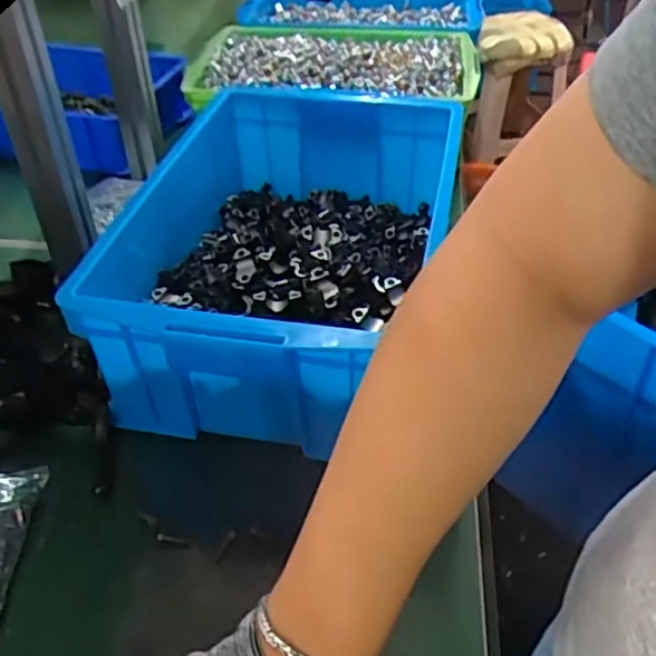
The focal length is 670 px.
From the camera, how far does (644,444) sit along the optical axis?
608 millimetres

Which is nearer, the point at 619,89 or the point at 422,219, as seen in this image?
the point at 619,89

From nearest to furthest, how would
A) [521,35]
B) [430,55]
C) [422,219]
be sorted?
[422,219]
[430,55]
[521,35]

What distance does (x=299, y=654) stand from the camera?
0.300 metres

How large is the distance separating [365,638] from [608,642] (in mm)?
106

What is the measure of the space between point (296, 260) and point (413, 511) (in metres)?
0.376

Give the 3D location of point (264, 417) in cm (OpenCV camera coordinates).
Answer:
(-5.6, 8.0, 59.0)

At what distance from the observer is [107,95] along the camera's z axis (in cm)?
104.6

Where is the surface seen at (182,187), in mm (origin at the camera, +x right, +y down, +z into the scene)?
(-158, -152, 721)

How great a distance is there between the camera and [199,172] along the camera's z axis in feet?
2.458

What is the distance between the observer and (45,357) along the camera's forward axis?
69.3 centimetres

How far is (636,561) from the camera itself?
0.268m

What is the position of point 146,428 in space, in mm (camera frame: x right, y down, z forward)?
(-169, 94, 622)

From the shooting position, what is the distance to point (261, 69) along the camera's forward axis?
94.5 cm

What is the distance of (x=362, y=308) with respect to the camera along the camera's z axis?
0.603 m

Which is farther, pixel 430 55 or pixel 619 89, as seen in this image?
pixel 430 55

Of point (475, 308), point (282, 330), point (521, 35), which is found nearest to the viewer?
point (475, 308)

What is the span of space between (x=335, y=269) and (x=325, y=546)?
1.200 feet

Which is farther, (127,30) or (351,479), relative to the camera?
(127,30)

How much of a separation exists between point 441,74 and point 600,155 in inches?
30.14

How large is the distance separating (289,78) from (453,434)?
75.3cm

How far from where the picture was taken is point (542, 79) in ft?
8.750

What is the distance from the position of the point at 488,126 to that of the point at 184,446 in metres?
2.027
